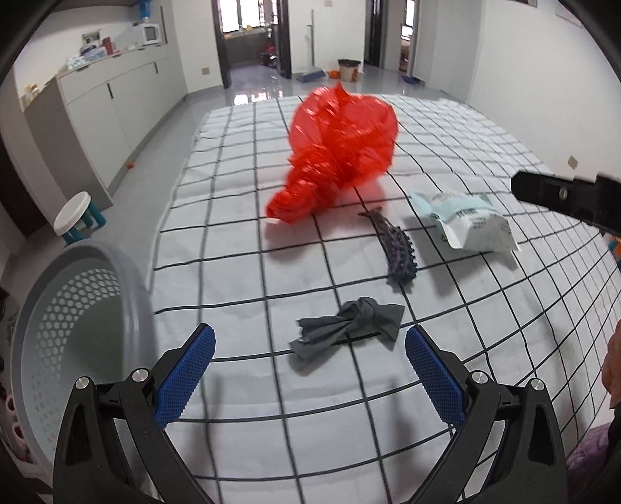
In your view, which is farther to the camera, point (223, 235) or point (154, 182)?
point (154, 182)

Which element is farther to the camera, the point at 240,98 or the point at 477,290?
the point at 240,98

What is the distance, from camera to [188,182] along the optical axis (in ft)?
0.780

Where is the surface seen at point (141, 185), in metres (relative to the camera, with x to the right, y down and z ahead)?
(-0.951, -0.418, 1.041)

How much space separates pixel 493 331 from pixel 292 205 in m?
0.179

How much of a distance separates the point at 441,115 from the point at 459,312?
0.461 meters

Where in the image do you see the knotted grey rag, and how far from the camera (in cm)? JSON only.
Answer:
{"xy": [349, 324], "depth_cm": 13.6}

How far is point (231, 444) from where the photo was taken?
10.0 cm

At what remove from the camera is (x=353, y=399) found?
118 mm

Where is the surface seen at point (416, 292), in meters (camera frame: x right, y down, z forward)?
(0.076, 0.024, 0.157)

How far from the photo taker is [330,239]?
0.186 meters

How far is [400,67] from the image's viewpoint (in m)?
3.074

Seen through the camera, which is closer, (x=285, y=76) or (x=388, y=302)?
(x=388, y=302)

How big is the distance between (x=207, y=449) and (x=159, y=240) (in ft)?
0.565

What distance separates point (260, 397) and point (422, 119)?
486 mm

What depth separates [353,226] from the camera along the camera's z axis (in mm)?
194

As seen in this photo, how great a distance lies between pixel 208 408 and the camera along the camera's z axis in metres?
0.112

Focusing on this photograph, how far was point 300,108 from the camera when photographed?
197mm

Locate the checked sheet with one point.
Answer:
(511,355)
